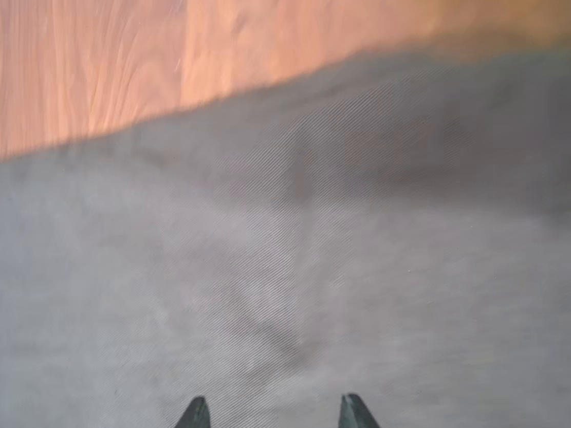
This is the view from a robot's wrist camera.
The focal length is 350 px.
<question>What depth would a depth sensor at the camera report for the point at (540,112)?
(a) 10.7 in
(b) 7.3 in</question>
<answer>b</answer>
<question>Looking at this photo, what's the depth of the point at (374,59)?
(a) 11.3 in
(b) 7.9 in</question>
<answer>b</answer>
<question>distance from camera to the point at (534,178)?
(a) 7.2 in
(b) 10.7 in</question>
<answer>a</answer>
